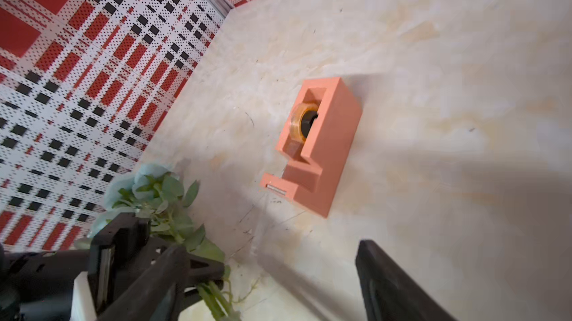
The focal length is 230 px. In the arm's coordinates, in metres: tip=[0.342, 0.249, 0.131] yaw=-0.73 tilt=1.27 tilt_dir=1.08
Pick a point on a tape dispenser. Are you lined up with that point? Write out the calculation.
Tape dispenser: at (321, 144)
Spot straight below the gripper: (370, 298)
Offset right in the picture ≈ 0.003 m
Offset up in the picture ≈ 0.100 m
Picture right, in the arm's axes = (cos(yaw), sin(yaw)) = (cos(-0.73), sin(-0.73)) = (0.745, -0.667)
Picture up, in the arm's axes = (-sin(yaw), cos(yaw)) = (0.667, 0.745)
Move = offset right * picture right + offset up * picture up = 0.003 * (0.745, -0.667) + 0.100 * (0.667, 0.745) = (0.069, 0.072) m
New position = tip + move = (0.342, 0.249) + (0.069, 0.072) = (0.411, 0.321) m
Length of the move = sqrt(0.069^2 + 0.072^2) = 0.100 m
Lined up (within 0.02 m)? 0.100 >= 0.02, so no
